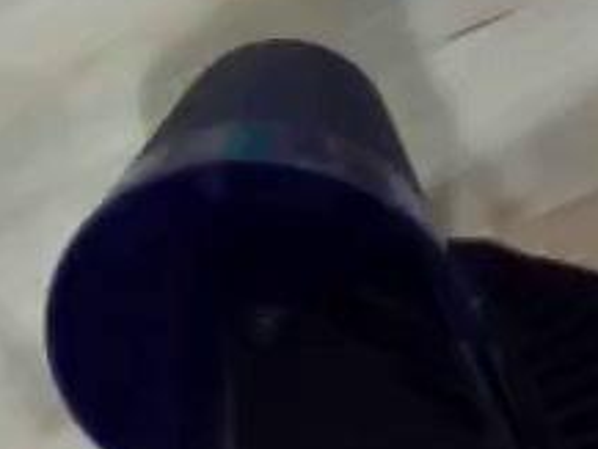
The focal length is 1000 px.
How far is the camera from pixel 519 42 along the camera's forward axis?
468 millimetres

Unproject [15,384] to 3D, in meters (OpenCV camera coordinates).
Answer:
(-0.134, 0.075, 0.463)

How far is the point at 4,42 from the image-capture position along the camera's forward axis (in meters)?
0.445

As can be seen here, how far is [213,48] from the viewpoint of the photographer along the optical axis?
45.5 centimetres

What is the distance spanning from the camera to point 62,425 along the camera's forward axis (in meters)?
0.467

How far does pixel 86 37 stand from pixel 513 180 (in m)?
0.207

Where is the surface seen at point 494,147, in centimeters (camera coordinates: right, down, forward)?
(8.9, -3.6, 47.3)

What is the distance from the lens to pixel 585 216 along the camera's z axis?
0.481 metres

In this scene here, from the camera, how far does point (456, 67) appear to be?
1.532ft

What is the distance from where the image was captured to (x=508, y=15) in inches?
18.36

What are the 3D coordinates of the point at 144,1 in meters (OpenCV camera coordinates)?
(-0.070, -0.101, 0.449)

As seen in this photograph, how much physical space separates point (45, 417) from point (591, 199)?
0.274 metres

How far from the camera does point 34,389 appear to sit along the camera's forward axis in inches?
18.26

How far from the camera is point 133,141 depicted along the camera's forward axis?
45.5 centimetres
